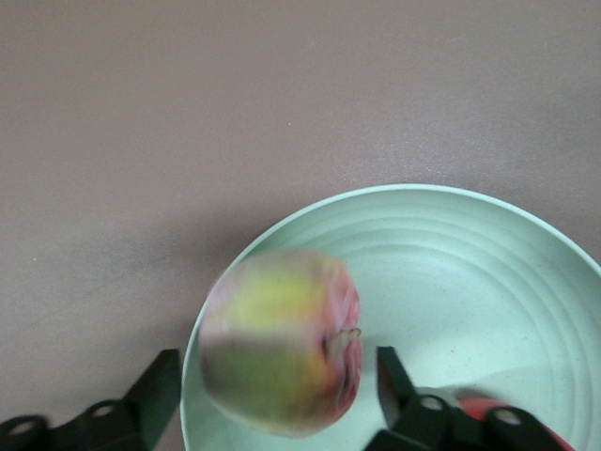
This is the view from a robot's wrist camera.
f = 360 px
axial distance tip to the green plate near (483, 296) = 2.6 centimeters
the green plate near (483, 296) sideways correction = 10.5 centimeters to the right
